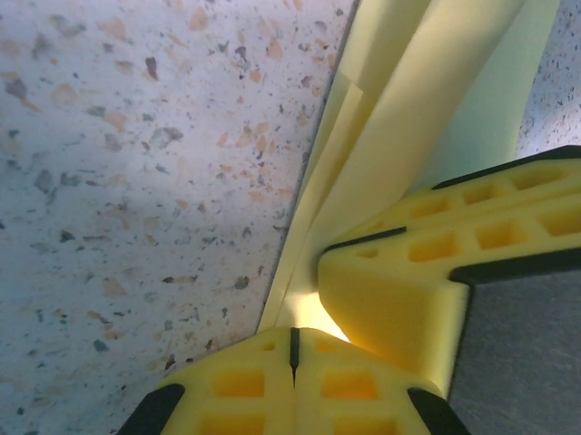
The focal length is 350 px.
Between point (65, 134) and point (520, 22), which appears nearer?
point (65, 134)

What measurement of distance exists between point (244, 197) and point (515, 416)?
0.213 ft

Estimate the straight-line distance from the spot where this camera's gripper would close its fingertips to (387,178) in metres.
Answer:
0.051

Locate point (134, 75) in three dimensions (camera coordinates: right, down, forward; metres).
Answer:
(-0.027, -0.024, 0.060)

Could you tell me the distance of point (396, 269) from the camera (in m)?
0.068

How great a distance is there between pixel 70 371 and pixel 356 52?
0.299ft

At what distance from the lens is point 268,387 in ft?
0.209

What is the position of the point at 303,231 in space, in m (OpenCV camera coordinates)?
(0.003, 0.004, 0.089)

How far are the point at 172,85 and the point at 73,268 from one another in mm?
37

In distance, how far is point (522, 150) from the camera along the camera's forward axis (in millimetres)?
143

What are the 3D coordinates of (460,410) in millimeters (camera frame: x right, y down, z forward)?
(31, 36, 65)

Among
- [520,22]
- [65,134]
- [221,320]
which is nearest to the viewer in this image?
[65,134]

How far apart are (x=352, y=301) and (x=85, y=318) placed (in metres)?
0.054

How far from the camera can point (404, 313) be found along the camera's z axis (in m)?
0.065

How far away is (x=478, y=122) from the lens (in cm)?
12.1

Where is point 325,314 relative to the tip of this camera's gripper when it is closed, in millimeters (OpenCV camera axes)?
(9, -6, 7)

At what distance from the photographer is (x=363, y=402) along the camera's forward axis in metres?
0.059

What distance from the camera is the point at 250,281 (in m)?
0.084

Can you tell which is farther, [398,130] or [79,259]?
[398,130]

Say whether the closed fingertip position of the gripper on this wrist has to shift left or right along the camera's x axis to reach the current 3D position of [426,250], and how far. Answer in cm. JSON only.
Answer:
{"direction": "right", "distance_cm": 2.8}

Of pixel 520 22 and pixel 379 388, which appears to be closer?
pixel 379 388

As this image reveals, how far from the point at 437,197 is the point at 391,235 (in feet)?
0.068

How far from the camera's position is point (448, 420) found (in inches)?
2.14

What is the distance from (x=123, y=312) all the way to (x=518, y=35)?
149 mm

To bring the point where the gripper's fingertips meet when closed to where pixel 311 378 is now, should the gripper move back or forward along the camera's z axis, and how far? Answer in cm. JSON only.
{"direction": "back", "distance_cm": 2.7}

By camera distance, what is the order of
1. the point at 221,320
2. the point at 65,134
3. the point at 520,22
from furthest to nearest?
the point at 520,22
the point at 221,320
the point at 65,134

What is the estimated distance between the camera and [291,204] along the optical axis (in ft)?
0.279
